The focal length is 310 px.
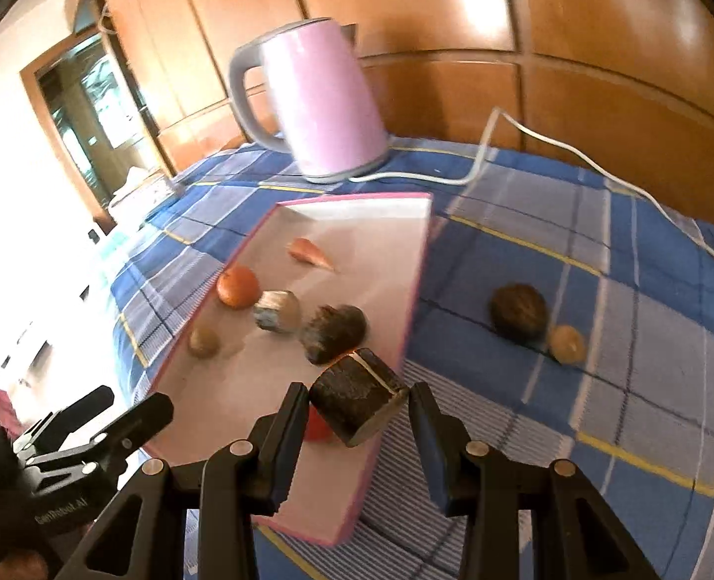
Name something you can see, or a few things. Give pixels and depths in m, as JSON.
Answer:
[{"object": "dark fruit chunk", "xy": [357, 395], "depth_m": 0.107}]

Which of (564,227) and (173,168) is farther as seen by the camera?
(173,168)

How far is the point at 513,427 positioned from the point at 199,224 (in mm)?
521

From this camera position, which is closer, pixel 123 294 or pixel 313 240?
pixel 313 240

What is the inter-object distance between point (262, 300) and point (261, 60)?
332 millimetres

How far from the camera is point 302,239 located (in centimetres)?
29.3

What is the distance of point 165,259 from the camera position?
0.418 m

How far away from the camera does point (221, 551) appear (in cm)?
3.8

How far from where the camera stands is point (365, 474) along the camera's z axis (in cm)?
12.9

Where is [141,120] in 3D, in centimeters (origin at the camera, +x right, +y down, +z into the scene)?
(-136.2, -111.0, 135.3)

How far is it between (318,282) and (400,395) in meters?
0.178

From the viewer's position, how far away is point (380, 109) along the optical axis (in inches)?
19.36

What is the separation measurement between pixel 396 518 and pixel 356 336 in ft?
0.368

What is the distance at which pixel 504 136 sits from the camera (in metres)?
0.388

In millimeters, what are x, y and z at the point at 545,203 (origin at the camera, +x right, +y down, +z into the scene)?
(212, -100, 287)

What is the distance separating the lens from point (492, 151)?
380mm

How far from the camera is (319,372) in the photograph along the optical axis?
0.206m

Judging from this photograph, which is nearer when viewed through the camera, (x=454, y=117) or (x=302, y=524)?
(x=302, y=524)
